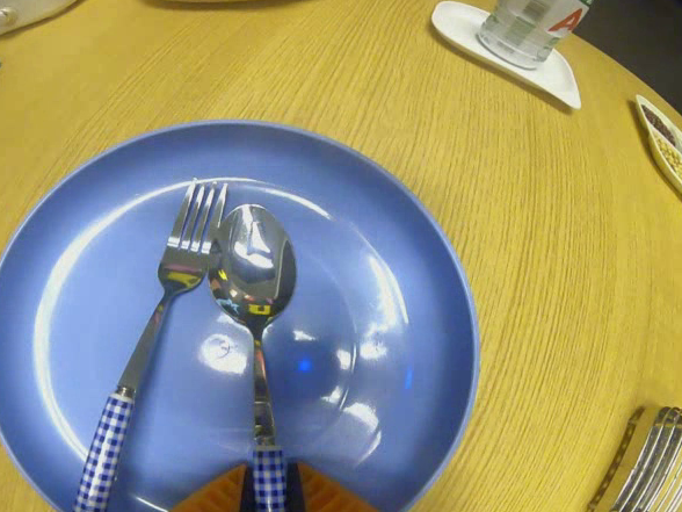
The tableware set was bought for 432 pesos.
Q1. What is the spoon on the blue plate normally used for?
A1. Scooping up food or liquid

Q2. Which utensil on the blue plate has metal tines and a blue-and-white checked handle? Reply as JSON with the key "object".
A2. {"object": "fork"}

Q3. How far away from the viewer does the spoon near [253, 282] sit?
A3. approx. 152 mm

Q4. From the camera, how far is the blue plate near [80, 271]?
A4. approx. 141 mm

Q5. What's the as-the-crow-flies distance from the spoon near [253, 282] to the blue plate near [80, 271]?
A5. approx. 80 mm

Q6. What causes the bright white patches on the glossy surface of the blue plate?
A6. Reflected light

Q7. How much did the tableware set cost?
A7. The tableware set cost 432 pesos.

